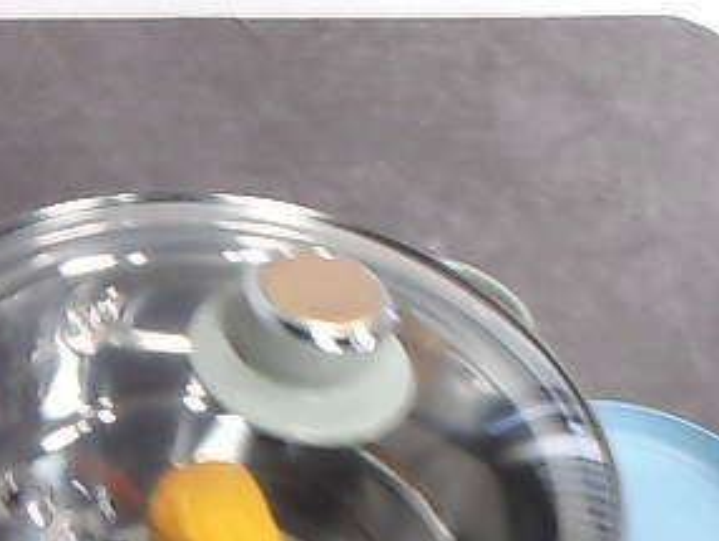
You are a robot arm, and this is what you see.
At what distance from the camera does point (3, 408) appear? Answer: Around 39.1 centimetres
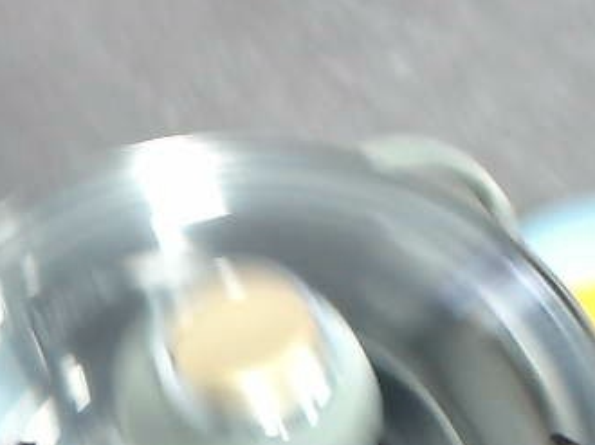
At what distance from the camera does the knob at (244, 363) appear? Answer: Around 20.5 centimetres
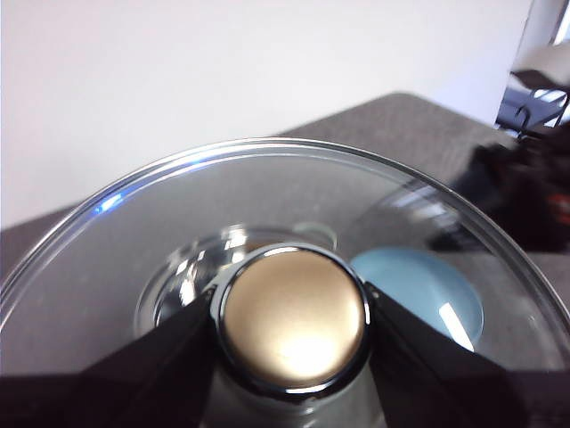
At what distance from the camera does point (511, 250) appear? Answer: Around 17.4 centimetres
